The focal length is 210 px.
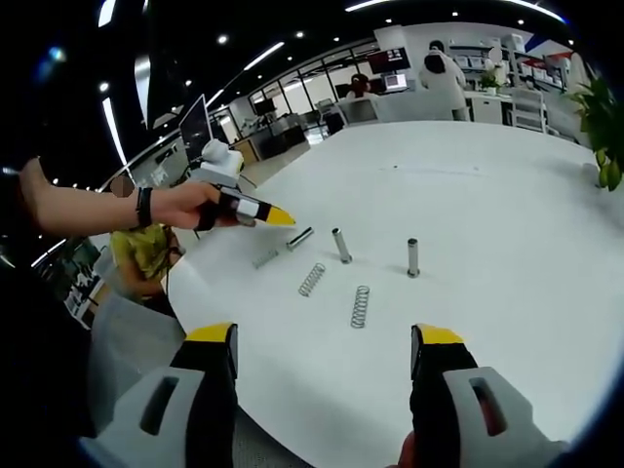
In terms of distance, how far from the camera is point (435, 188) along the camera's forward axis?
1.222 ft

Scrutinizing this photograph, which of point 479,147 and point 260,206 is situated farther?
point 479,147

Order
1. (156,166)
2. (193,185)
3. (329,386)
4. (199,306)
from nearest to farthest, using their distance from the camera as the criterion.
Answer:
(329,386)
(193,185)
(199,306)
(156,166)

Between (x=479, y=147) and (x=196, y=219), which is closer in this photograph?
(x=196, y=219)

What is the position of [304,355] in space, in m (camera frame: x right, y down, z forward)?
(-0.019, 0.136, 0.213)

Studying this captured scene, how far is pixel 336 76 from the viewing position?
4.56m

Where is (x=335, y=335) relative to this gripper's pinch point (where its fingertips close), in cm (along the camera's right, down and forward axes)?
(1.4, 5.1, 9.6)

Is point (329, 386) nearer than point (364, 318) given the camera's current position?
Yes

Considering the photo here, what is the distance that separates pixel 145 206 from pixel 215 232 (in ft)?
1.12

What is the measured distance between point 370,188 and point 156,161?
639.8 cm

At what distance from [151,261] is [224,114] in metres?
5.70

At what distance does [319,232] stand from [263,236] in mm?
138

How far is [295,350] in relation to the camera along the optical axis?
221mm

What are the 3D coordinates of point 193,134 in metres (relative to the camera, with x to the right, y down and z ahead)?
(-0.436, -0.359, 0.544)

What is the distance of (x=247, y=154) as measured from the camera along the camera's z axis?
470.2 centimetres

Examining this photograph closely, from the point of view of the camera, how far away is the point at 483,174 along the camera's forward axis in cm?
35.4

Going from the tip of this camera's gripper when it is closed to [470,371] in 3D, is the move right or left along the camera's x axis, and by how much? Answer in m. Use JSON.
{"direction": "right", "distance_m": 0.050}

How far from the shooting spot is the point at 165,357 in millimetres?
244

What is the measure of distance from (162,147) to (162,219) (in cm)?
634.5

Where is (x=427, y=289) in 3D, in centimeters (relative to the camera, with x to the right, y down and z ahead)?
(13.1, 6.2, 22.5)

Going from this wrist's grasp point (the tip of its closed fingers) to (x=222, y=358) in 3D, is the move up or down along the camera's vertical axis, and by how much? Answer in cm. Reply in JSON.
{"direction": "up", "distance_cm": 1.7}

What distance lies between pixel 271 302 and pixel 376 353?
0.562 feet

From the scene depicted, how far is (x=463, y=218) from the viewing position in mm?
284

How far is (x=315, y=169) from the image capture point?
681 mm

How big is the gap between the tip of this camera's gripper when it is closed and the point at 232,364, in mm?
70

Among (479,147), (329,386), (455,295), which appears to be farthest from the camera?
(479,147)

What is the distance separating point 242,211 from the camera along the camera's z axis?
305 mm
